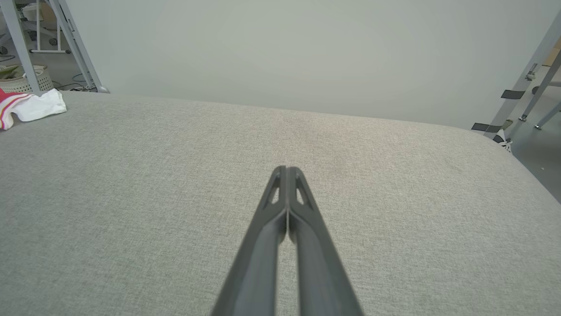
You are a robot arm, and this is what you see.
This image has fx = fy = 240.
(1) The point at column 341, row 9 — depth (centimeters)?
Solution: 48.9 cm.
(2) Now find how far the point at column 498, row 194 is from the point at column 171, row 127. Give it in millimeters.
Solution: 479 mm.
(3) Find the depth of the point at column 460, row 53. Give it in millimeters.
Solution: 493 mm.
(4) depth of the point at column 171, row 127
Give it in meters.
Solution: 0.378 m.
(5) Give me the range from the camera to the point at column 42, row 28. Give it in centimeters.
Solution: 188.6 cm.
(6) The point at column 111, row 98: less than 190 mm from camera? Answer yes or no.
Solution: No.
